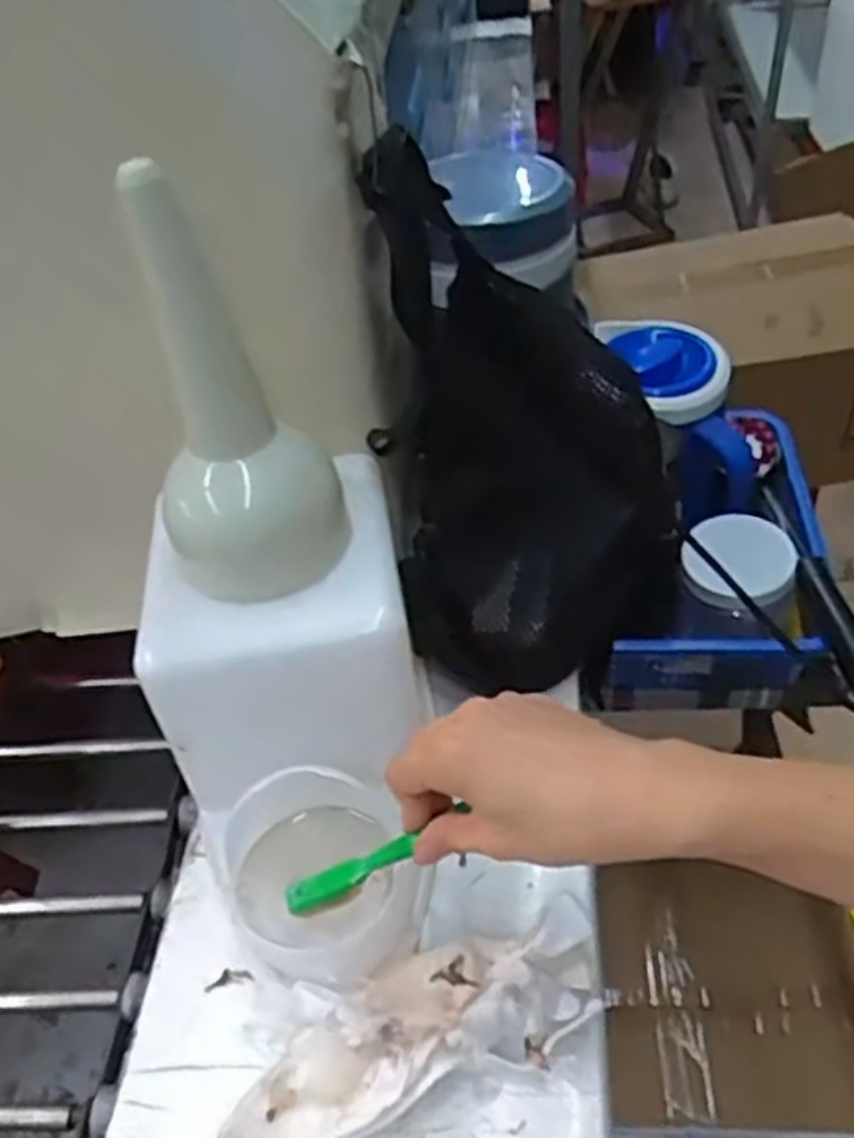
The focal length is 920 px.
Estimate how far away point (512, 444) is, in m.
0.465
